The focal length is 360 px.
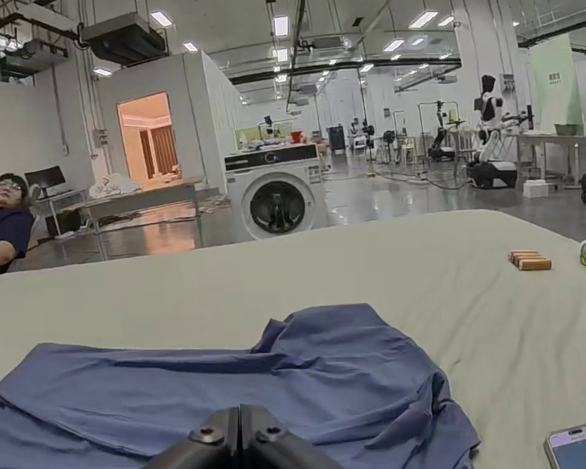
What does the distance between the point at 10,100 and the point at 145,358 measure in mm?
6875

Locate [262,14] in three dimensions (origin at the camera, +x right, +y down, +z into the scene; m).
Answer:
(-0.613, -5.698, 8.070)

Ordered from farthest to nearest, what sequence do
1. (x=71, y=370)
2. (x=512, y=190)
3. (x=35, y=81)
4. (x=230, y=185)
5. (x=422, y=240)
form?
(x=35, y=81), (x=512, y=190), (x=230, y=185), (x=422, y=240), (x=71, y=370)

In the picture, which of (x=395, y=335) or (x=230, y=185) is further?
(x=230, y=185)

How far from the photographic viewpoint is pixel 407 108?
7944 millimetres

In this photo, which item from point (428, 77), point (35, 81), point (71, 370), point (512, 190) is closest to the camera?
point (71, 370)

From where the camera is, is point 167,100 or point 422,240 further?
point 167,100

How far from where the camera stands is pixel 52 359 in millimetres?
495

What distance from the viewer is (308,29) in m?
8.188

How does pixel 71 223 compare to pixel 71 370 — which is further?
pixel 71 223

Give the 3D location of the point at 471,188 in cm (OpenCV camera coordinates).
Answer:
(257.2, -67.9, 473.0)

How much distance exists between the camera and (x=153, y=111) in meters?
6.948

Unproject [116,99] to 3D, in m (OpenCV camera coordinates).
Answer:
(-3.616, -2.911, 6.515)

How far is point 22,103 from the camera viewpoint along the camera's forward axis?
5.002 m

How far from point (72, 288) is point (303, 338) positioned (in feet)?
2.515

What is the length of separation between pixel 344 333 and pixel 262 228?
1.847 m

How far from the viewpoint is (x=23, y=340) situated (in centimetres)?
58.8

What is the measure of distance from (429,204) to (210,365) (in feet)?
13.636

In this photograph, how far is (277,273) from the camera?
828 millimetres

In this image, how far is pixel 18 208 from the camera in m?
1.521

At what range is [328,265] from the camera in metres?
0.834

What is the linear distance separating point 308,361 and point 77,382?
0.348 metres

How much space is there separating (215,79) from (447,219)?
7408 mm
